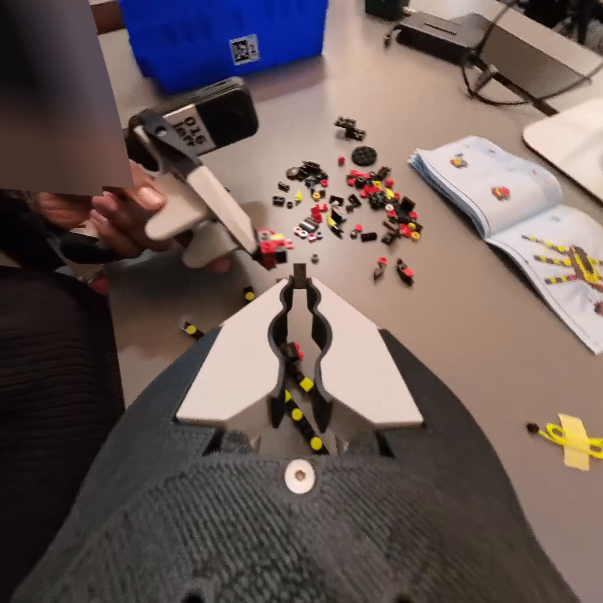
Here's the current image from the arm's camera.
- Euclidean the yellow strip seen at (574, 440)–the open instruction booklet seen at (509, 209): 21 cm
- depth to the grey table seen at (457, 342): 22 cm
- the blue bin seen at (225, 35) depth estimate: 35 cm
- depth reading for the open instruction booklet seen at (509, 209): 26 cm
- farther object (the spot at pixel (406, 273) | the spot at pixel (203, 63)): the spot at pixel (203, 63)
